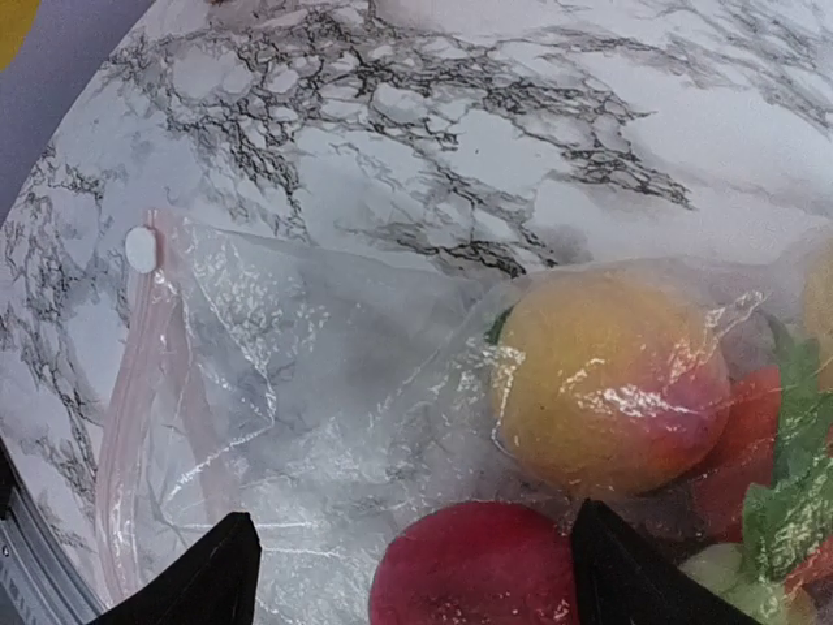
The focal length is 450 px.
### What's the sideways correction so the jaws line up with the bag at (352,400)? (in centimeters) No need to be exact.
Should be 3 centimeters to the left.

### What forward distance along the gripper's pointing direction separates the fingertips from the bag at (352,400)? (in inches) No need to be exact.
The bag at (352,400): 4 inches.

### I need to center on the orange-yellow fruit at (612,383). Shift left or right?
For the orange-yellow fruit at (612,383), it's right.

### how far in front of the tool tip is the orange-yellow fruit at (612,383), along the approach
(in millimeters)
Roughly 26 millimeters.

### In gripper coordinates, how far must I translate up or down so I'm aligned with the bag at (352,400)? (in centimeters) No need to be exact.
The gripper's vertical error to the bag at (352,400), expressed in its own frame, is 4 centimeters down.

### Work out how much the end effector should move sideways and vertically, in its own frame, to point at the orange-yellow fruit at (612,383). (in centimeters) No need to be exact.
Go 5 centimeters to the right and 2 centimeters up.

